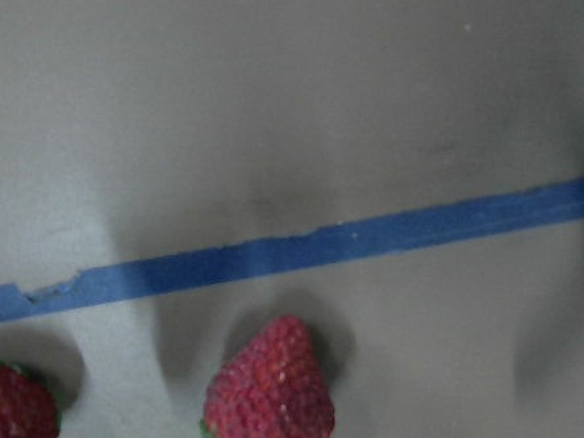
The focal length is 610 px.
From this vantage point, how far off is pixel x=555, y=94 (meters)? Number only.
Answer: 0.136
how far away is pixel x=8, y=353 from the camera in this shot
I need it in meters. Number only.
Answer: 0.153
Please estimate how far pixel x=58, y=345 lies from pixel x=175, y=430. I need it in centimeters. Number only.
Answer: 3.9
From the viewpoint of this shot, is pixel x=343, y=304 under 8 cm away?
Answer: no
